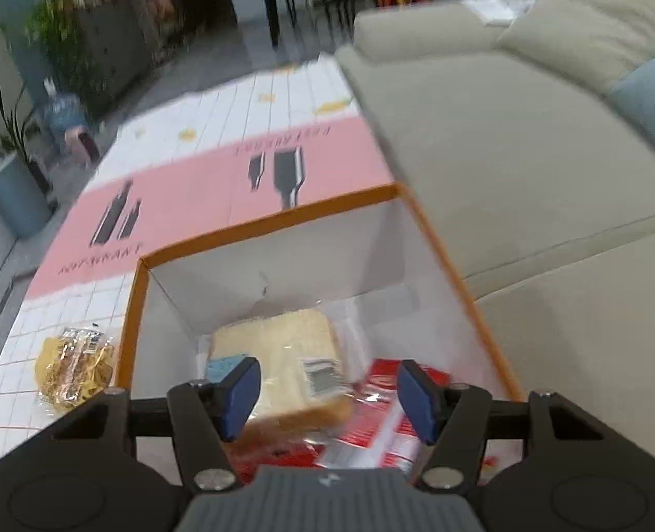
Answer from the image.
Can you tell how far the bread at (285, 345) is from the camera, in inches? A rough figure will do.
11 in
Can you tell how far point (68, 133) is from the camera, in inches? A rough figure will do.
67 in
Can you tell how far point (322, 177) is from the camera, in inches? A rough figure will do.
20 in
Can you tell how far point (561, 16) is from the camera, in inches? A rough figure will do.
23 in
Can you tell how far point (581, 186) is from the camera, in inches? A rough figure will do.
16 in
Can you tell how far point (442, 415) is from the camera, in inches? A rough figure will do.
3 in
